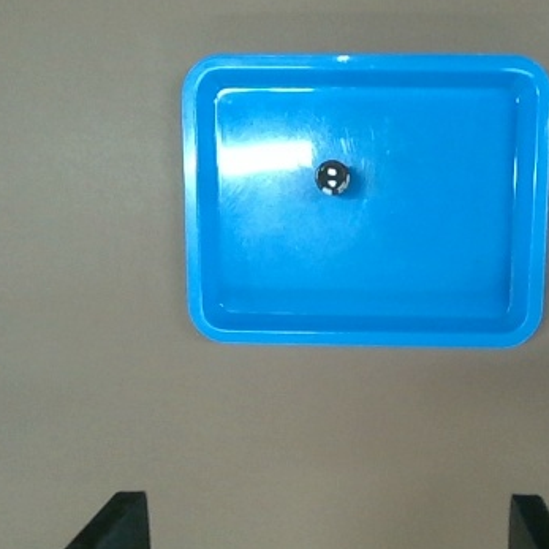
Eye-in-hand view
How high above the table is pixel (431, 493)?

Pixel (431, 493) is 0 cm above the table.

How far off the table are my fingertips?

The tool tip's height over the table is 45 cm.

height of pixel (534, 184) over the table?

Pixel (534, 184) is 2 cm above the table.

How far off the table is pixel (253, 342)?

Pixel (253, 342) is 2 cm above the table.

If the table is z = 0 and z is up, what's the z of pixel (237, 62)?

Measured up from the table, pixel (237, 62) is at 3 cm.

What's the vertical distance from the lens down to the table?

The lens's height over the table is 60 cm.

